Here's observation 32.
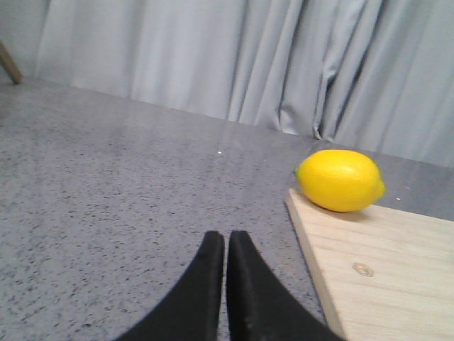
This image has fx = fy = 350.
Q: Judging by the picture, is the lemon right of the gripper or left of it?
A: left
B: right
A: B
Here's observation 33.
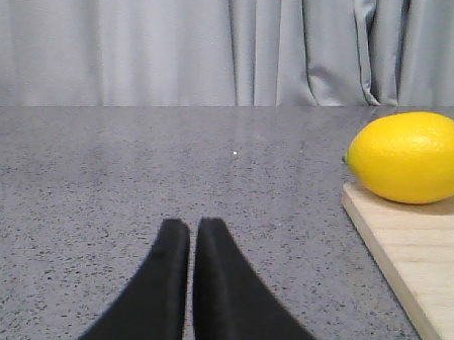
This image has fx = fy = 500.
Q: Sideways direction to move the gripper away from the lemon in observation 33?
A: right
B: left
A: B
